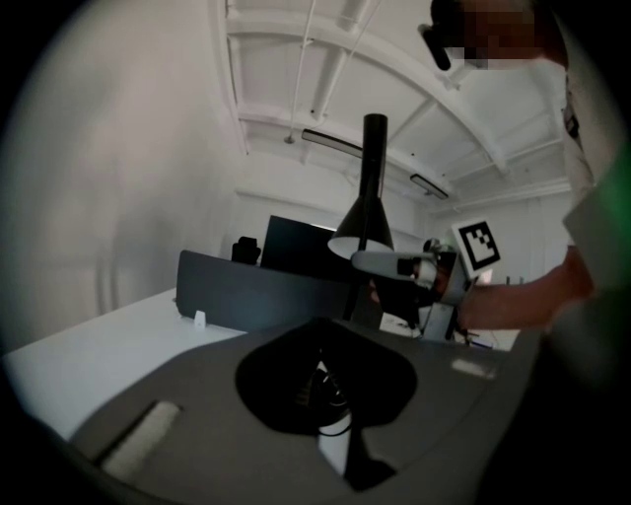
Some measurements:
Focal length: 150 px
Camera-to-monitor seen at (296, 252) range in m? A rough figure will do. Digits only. 0.7
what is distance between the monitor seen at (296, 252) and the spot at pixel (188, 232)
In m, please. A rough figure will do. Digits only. 1.8
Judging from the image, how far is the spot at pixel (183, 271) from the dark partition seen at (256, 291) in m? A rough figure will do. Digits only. 0.3
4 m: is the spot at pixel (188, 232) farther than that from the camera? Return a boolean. false
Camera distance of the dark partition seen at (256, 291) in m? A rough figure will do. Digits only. 0.5
